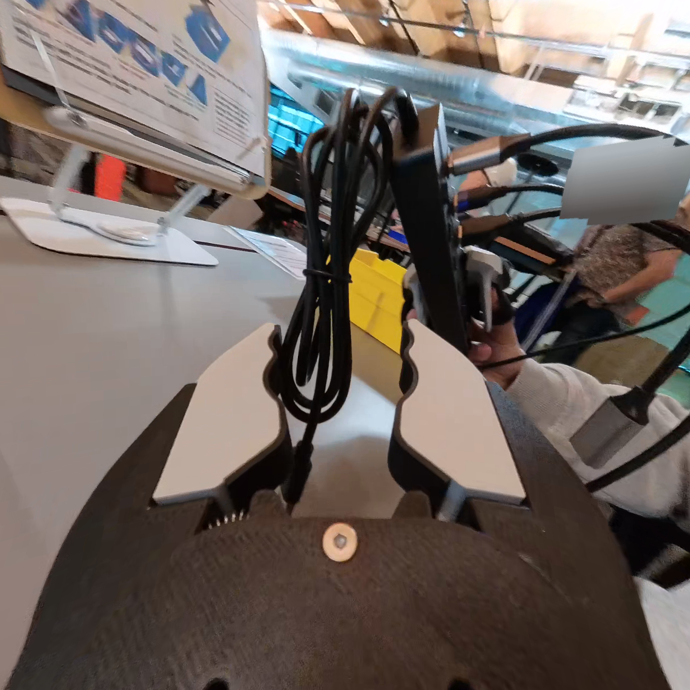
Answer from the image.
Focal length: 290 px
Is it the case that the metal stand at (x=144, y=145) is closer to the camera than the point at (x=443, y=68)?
yes

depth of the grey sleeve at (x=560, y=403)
The depth is 31.3 centimeters.

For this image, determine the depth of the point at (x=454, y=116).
I'd estimate 483.7 centimeters.

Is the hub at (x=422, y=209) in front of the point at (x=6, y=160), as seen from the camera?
yes

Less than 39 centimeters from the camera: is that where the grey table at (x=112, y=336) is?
yes

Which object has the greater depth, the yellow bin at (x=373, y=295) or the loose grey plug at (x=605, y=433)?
The yellow bin.

